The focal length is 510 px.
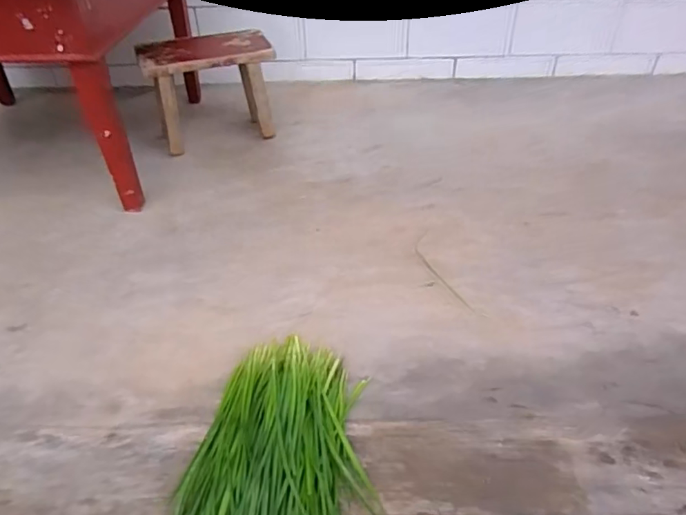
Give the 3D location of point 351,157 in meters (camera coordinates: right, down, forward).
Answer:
(0.019, -0.219, 1.119)

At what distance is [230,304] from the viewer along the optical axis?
76.5 cm

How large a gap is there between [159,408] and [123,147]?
0.494 meters

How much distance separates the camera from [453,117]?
1.246 metres

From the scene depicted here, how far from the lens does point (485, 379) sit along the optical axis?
2.132 feet

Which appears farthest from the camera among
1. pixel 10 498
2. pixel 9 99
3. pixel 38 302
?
pixel 9 99

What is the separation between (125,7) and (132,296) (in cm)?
50.7

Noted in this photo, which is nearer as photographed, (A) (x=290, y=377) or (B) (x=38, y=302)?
(A) (x=290, y=377)

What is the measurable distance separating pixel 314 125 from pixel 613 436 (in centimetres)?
90.5

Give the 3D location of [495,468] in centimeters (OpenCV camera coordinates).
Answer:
(16.7, 23.0, 55.6)

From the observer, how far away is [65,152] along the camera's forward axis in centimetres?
121.5

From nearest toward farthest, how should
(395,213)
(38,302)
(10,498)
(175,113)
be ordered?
(10,498)
(38,302)
(395,213)
(175,113)

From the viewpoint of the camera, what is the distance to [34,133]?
1286 millimetres

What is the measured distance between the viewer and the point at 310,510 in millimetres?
500

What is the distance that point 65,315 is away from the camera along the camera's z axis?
0.755m

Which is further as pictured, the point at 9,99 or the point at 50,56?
the point at 9,99

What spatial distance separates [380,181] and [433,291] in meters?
0.337

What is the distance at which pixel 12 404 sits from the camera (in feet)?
2.142

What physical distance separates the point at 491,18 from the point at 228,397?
130.6 centimetres

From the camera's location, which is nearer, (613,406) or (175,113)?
(613,406)

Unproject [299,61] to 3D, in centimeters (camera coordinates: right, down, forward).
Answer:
(-12.4, -55.4, 144.3)

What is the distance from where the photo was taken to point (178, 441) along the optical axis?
1.942ft

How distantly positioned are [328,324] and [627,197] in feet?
2.222
